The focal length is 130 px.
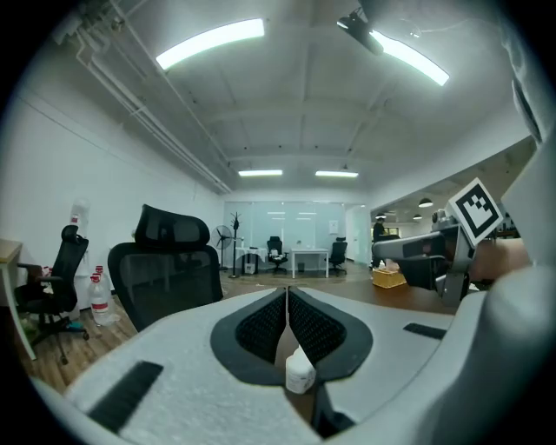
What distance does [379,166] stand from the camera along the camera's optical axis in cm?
361.1

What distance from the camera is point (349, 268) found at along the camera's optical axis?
4086 millimetres

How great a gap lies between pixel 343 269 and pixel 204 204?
470.2 cm

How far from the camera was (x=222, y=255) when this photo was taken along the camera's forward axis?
4.11 metres

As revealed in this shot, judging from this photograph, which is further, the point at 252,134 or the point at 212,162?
the point at 212,162

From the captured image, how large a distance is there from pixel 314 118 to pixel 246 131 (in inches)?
66.79

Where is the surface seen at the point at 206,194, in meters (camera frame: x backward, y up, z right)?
(-3.700, 0.879, -2.360)

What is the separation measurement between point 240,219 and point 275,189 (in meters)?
1.61

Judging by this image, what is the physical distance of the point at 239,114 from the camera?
2215mm

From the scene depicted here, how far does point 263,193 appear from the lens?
4510 mm

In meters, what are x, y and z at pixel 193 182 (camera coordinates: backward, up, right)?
(-3.106, 1.082, -2.431)

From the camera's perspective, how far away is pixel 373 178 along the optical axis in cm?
397.1

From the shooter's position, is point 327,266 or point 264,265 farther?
point 264,265

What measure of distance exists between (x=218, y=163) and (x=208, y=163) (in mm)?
550

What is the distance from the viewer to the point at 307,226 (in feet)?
14.05

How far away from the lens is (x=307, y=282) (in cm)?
284.5

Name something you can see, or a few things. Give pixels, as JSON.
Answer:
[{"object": "container", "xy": [299, 371]}]

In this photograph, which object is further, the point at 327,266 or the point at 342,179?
the point at 342,179
